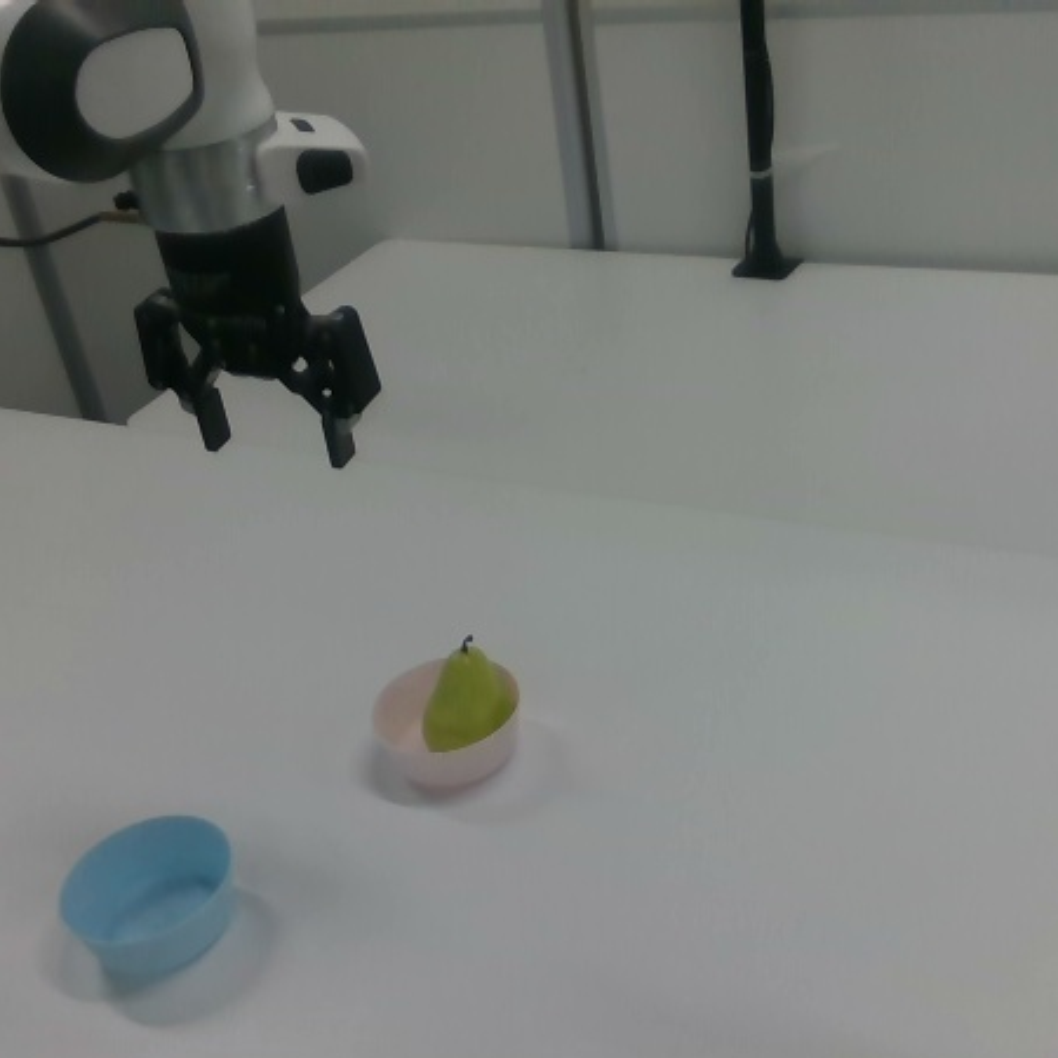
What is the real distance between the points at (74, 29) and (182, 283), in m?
0.182
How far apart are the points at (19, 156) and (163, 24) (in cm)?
9.4
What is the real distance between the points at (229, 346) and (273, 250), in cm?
7.8
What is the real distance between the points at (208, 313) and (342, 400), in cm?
9.3
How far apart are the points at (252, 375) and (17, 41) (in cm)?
26.4
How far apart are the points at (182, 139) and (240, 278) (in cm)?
8.7
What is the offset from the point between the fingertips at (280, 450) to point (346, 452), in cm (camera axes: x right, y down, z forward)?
4.7, 0.4, -2.9
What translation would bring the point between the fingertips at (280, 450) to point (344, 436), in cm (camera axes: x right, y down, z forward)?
4.7, -0.6, -3.7
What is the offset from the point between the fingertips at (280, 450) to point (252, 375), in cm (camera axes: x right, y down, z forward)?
-0.8, -4.2, -4.6
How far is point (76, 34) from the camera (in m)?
0.656
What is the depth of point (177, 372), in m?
0.908
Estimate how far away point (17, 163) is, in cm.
68.2
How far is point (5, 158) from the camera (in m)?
0.682
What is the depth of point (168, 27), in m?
0.691
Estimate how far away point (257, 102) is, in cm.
77.1
